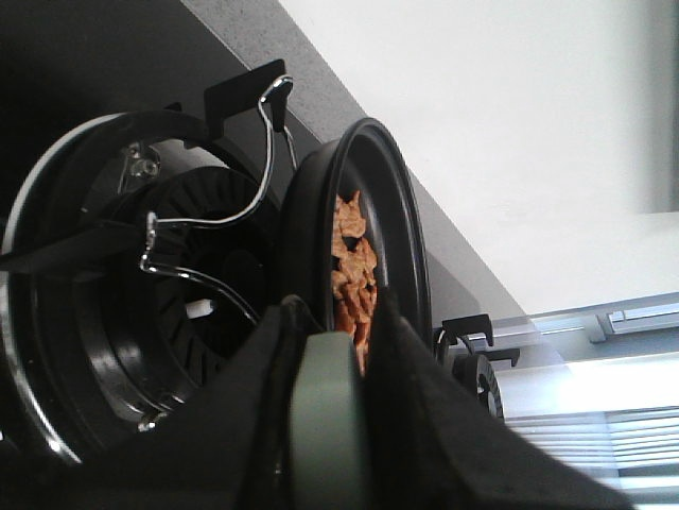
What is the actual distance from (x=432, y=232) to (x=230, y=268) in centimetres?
46.2

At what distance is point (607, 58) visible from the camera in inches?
18.59

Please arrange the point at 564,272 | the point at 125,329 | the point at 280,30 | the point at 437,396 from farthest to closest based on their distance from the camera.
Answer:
the point at 564,272 → the point at 280,30 → the point at 125,329 → the point at 437,396

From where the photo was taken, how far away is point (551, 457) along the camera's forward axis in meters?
0.065

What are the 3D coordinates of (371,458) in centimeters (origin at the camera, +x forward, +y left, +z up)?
(9.0, -0.5, -3.9)

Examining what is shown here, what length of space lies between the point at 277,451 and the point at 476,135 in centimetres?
53.9

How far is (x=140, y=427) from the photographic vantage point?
19.7 cm

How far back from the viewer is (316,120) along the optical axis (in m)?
0.435

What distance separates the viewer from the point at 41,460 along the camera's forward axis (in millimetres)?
174

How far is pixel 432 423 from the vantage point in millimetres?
71

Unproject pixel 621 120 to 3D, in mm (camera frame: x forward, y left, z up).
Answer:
(552, -296, 117)

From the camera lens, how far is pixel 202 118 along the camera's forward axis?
0.298 metres

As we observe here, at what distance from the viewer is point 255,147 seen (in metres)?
0.345

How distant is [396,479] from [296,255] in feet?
0.407

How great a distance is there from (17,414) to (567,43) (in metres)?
0.470

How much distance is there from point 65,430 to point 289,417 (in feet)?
0.411

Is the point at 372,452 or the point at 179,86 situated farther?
the point at 179,86

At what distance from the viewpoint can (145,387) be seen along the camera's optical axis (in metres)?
0.201

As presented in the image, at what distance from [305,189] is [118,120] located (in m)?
0.086

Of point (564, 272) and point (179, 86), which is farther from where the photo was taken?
point (564, 272)

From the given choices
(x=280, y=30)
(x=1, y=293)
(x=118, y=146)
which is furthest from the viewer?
(x=280, y=30)

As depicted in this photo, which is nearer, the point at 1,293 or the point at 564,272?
the point at 1,293

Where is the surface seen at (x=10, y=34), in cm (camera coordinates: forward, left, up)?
(20.2, 12.8, 7.6)
